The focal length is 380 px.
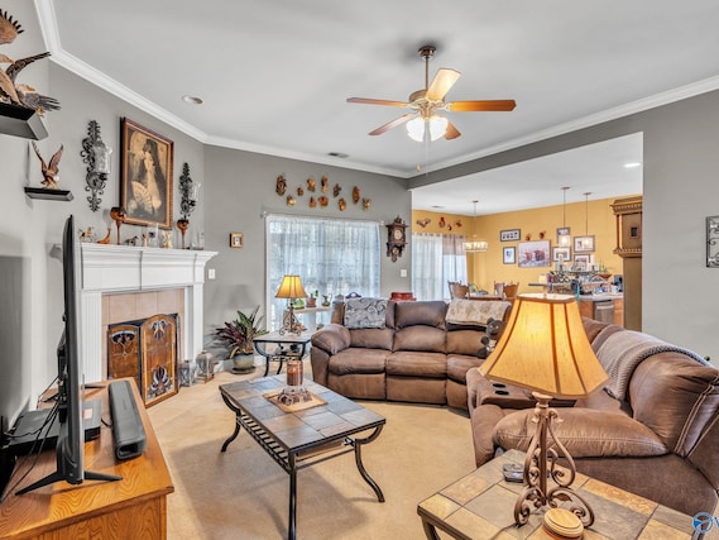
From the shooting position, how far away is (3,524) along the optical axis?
0.96 metres

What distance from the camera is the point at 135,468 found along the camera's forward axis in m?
1.22

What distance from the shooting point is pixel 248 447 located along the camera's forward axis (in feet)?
8.81

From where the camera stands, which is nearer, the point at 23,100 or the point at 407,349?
the point at 23,100

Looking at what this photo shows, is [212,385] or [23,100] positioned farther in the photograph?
[212,385]

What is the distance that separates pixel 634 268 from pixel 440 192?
3.14 m

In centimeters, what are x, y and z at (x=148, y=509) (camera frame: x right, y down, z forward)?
(-61, 69, 110)

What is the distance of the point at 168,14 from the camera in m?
2.30

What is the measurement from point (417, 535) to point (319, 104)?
11.0ft

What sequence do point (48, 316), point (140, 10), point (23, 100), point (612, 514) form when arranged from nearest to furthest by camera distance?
point (612, 514)
point (23, 100)
point (140, 10)
point (48, 316)

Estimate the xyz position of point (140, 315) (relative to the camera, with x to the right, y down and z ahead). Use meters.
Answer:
(-2.01, 0.42, 3.52)

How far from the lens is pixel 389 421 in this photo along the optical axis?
311cm

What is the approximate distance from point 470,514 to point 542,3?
2.56m

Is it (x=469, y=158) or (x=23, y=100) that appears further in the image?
(x=469, y=158)

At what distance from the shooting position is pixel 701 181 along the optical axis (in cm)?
307

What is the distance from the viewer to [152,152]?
3712 mm

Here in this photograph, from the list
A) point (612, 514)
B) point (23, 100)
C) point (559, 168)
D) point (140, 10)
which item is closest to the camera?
point (612, 514)

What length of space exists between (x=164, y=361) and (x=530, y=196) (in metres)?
6.36

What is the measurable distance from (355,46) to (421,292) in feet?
20.5

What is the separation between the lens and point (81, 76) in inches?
118

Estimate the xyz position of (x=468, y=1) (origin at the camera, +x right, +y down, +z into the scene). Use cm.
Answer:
(62, -151, 213)

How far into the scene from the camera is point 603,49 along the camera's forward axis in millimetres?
2576

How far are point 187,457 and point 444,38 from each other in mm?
3238
